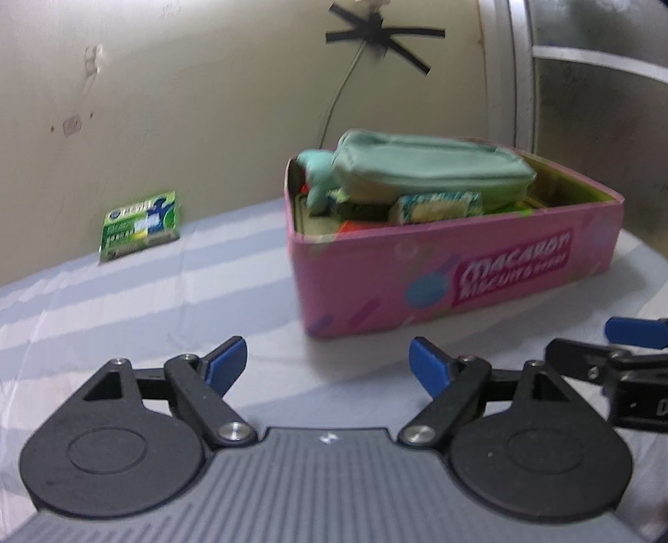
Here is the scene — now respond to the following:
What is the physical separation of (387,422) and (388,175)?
0.636 ft

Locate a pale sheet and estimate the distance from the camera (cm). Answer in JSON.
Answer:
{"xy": [125, 301], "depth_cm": 26.2}

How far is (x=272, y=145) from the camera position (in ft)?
1.452

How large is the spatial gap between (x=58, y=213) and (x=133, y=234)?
17.3cm

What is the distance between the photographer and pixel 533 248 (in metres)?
0.189

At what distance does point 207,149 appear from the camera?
1.349 feet

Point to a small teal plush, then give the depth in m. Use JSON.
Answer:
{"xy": [318, 175], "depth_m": 0.359}

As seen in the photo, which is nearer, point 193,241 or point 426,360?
point 426,360

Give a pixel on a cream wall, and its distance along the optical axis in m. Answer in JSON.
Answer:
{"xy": [167, 125], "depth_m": 0.371}

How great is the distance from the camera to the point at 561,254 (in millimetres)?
197

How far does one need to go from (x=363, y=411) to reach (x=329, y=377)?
1.24 inches

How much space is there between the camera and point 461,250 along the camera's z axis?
180 millimetres

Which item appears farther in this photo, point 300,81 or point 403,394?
point 300,81

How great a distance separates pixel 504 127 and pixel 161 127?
615 mm

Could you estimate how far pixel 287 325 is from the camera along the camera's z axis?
0.217 meters

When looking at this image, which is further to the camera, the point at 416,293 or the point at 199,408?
the point at 416,293

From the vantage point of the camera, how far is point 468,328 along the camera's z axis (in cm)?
19.7

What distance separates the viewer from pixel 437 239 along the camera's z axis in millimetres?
174

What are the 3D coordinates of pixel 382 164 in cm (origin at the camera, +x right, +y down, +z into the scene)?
(4.2, -9.4, 26.4)

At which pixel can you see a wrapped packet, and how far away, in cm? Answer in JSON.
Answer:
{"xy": [435, 207], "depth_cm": 24.9}

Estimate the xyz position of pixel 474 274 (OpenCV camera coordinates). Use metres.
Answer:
(0.092, 0.002, 0.191)
